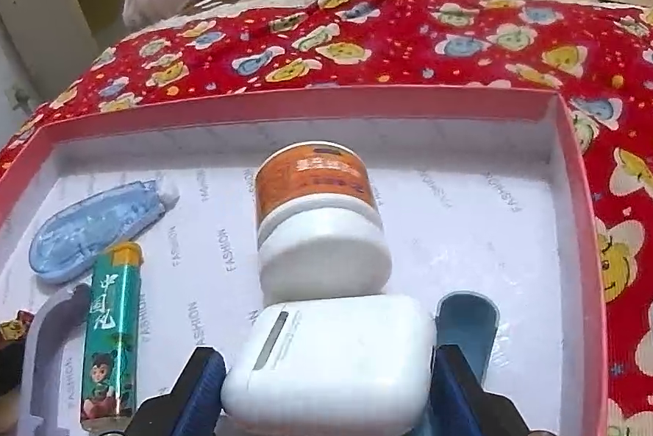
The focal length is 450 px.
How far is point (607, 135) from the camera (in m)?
0.18
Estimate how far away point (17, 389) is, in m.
0.15
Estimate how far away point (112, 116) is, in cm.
22.1
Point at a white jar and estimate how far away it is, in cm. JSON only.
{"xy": [322, 241], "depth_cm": 12.3}
